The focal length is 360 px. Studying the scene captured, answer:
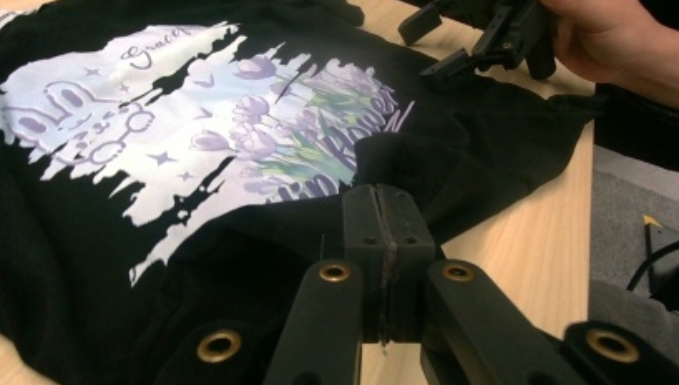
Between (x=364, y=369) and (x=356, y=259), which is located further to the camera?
(x=364, y=369)

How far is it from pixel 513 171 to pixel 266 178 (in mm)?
165

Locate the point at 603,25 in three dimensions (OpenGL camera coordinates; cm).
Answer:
(20.2, 12.8, -27.4)

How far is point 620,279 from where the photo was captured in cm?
108.4

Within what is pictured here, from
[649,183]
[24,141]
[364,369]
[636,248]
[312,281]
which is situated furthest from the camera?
[649,183]

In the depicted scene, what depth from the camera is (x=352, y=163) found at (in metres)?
0.235

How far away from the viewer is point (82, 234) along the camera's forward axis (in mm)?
172

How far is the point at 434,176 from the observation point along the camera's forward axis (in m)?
0.219

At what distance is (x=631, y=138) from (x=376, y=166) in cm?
129.2

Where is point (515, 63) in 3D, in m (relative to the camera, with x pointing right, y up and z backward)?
(0.132, 0.097, -0.269)

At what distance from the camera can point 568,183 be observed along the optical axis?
26.3 cm

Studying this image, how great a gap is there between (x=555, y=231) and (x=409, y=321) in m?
0.190

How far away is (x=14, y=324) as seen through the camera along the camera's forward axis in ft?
0.462

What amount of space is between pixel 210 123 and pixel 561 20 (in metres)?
0.295

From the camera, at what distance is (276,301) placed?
0.538ft

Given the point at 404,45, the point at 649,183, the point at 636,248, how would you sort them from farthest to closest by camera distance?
1. the point at 649,183
2. the point at 636,248
3. the point at 404,45

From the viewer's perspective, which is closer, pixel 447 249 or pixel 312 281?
pixel 312 281

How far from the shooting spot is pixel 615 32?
0.276 m

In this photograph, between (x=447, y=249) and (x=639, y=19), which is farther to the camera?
(x=639, y=19)

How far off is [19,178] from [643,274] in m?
1.463

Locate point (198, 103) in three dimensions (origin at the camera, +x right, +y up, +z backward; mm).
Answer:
(-98, 61, -248)

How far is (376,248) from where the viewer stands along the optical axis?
0.081 m

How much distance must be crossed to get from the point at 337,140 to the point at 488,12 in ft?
0.634
